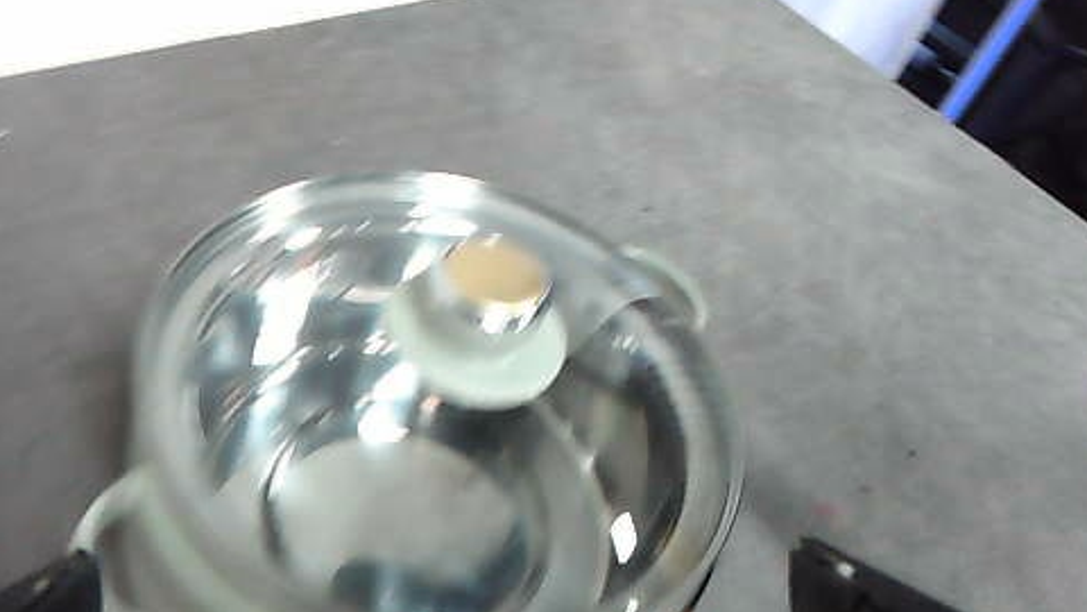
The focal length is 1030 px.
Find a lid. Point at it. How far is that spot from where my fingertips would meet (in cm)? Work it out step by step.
Where the fingertips would meet: at (446, 578), depth: about 13.3 cm
Lid: at (438, 427), depth: about 52.7 cm
Ahead = object depth - fingertip depth = 52.7 - 13.3 = 39.4 cm
Right of the fingertips: about -0.4 cm
Down from the fingertips: about 0.2 cm
Total distance = sqrt(ahead^2 + right^2 + down^2) = sqrt(39.4^2 + (-0.4)^2 + 0.2^2) = 39.4 cm
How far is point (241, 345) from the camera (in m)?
0.43
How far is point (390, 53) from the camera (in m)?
0.81
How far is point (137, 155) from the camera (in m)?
0.66
